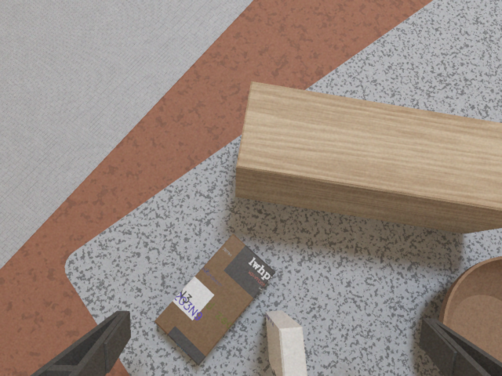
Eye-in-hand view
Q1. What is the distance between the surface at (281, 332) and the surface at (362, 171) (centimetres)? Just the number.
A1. 7.8

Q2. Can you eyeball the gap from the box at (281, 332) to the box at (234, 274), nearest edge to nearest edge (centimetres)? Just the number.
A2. 1.1

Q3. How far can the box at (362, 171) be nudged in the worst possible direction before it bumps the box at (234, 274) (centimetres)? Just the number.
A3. 2.4

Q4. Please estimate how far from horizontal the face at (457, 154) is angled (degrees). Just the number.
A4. 0

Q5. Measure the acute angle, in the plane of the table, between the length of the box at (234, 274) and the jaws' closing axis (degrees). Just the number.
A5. 50

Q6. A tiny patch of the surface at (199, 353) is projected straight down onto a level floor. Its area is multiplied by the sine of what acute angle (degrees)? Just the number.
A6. 89

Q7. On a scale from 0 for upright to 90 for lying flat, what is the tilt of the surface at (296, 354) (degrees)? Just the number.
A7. 90

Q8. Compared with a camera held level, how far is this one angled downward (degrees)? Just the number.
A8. 74

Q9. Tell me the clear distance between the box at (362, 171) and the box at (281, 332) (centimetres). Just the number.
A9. 6.2

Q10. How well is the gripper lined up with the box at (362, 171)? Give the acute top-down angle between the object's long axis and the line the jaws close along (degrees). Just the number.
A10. 7

